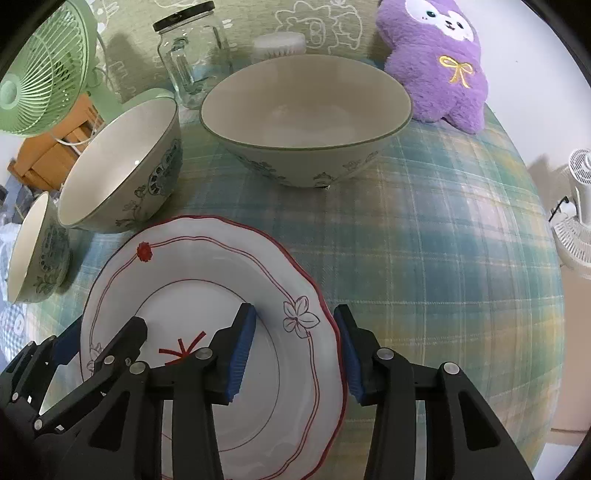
Find the difference in distance from the camera, the surface at [306, 122] versus the surface at [290, 363]. Give it in inches. Answer: The gap is 1.9 inches.
Which one is more distant from the lens: the surface at [416, 195] or the surface at [153, 202]? Answer: It's the surface at [416, 195].
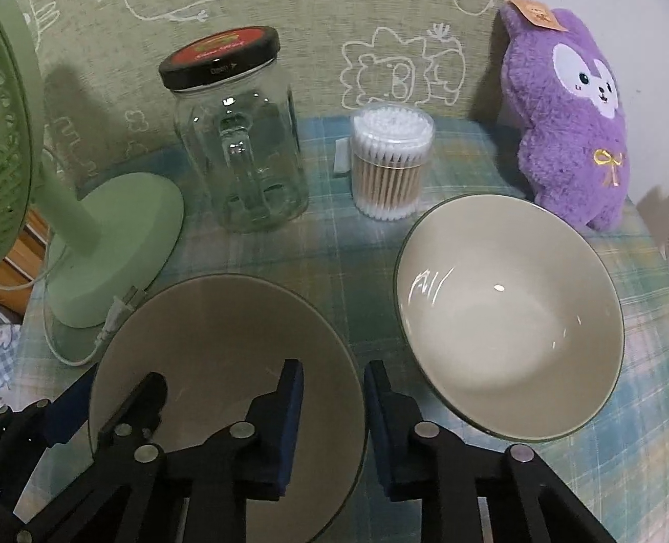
Find the difference in distance from the camera, the surface at [215, 133] versus the surface at [141, 328]. Give it in inches. Answer: The gap is 0.8 inches.
Which one is more distant from the lens: the surface at [281, 416] or the surface at [111, 392]? Answer: It's the surface at [111, 392].
